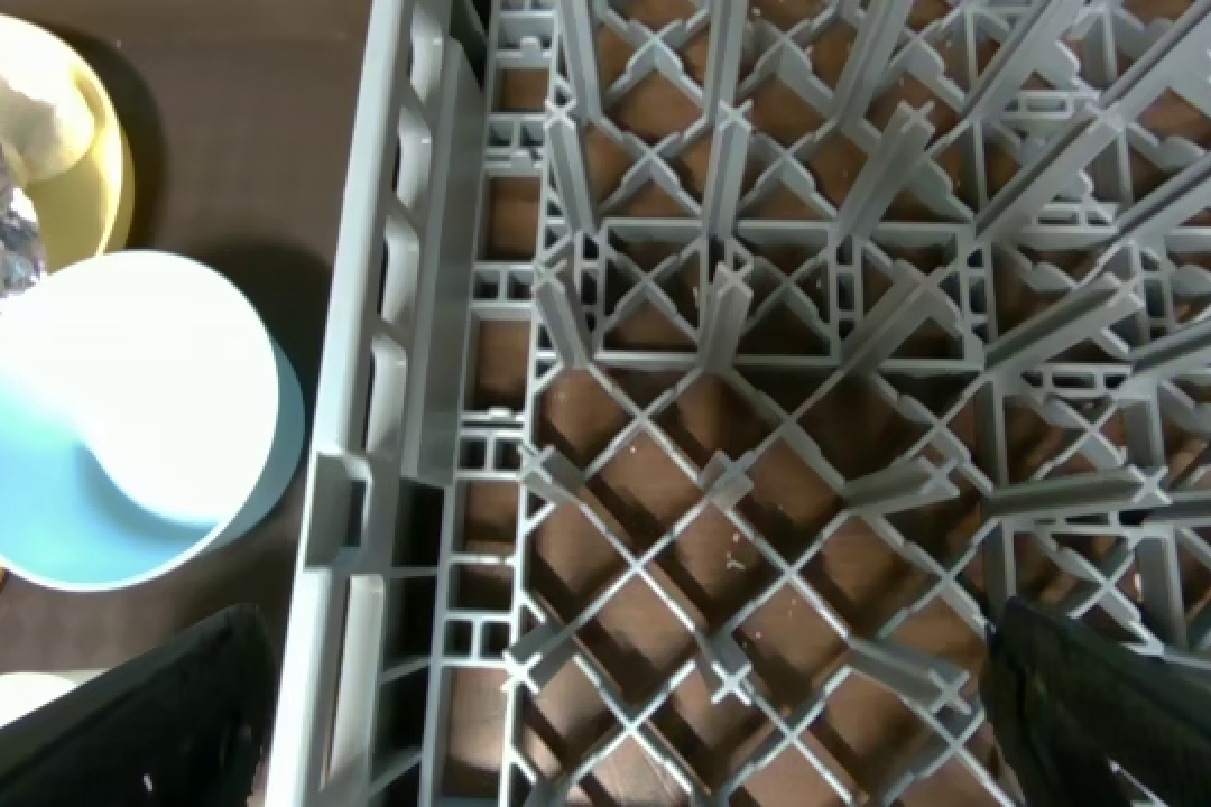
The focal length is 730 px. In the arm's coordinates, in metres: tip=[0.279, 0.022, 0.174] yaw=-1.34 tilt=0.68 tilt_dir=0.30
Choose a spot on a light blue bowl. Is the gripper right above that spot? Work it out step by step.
Light blue bowl: pixel (108, 415)
Going straight down, the gripper lands at: (648, 615)
Offset right in the image ≈ -0.216 m
Offset up in the image ≈ 0.076 m
Image right, in the arm's axes = (cos(yaw), sin(yaw)) = (cos(-1.34), sin(-1.34)) = (0.229, -0.973)
Image up, in the arm's axes = (-sin(yaw), cos(yaw)) = (0.973, 0.229)
Move = offset right × image right + offset up × image up = -0.216 × (0.229, -0.973) + 0.076 × (0.973, 0.229) = (0.024, 0.228) m
Goal = tip + move = (0.279, 0.022) + (0.024, 0.228) = (0.303, 0.250) m
Length of the move = √(0.024² + 0.228²) = 0.229 m
Lined up (within 0.02 m)? 0.229 ≥ 0.02, so no
